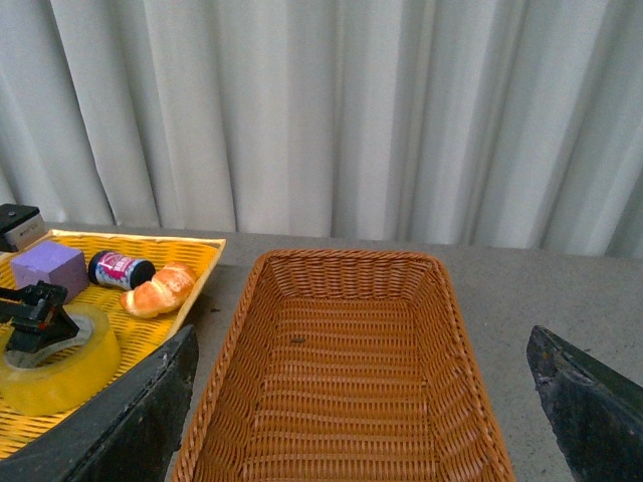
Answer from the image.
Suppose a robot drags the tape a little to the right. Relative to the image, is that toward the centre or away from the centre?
Toward the centre.

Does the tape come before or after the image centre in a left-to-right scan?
Before.

